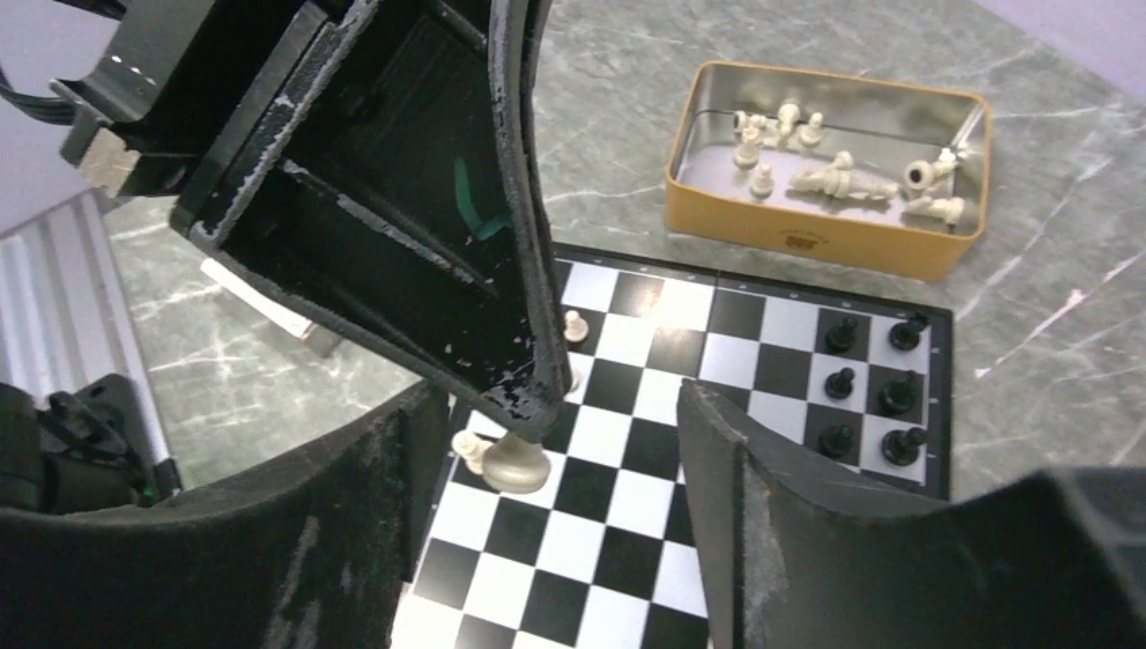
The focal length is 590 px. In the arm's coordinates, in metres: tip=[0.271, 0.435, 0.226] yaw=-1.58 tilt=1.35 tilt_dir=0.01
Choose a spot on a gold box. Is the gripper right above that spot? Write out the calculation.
Gold box: at (811, 241)
Going straight down, the gripper lands at: (560, 395)
Error right in the image ~ 0.132 m
Error up in the image ~ 0.167 m
Image right, in the arm's axes = (cos(yaw), sin(yaw)) = (cos(-1.58), sin(-1.58)) = (-0.009, -1.000)
Image up, in the arm's axes = (-sin(yaw), cos(yaw)) = (1.000, -0.009)
Move = error right * image right + error up * image up = 0.132 * (-0.009, -1.000) + 0.167 * (1.000, -0.009) = (0.166, -0.134) m
Target = tip + move = (0.271, 0.435) + (0.166, -0.134) = (0.437, 0.301) m
Length of the move = sqrt(0.166**2 + (-0.134)**2) = 0.213 m
Lined up (within 0.02 m)? 0.213 >= 0.02, so no
